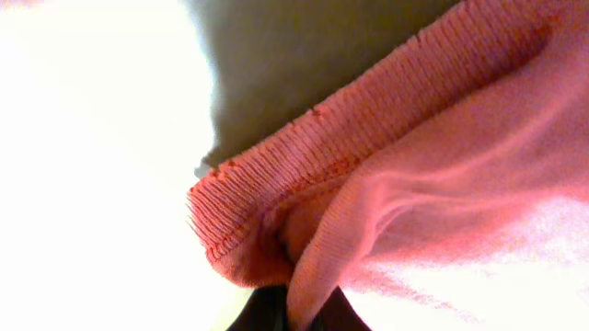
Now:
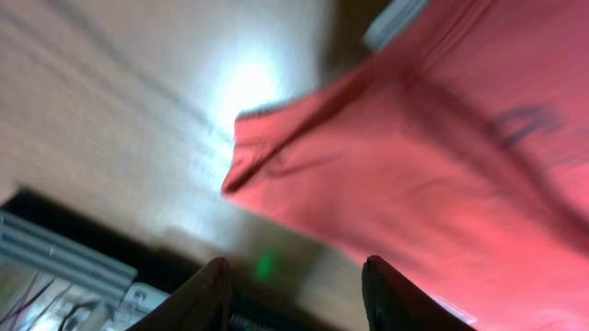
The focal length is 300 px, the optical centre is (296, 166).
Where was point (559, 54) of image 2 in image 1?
out of view
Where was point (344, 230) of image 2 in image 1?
out of view
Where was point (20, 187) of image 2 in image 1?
out of view
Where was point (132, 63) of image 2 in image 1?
out of view
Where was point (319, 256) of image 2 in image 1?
out of view
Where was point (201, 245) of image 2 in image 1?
out of view
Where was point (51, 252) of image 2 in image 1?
out of view
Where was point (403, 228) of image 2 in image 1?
out of view
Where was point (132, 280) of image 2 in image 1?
out of view
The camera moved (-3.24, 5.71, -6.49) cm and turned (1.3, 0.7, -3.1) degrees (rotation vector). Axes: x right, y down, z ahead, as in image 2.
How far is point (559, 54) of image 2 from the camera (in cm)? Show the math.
Same point in image 1: out of view, so can't triangulate
Depth ≈ 13.3 cm
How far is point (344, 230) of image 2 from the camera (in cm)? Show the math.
Same point in image 1: out of view, so can't triangulate
Depth ≈ 20.7 cm
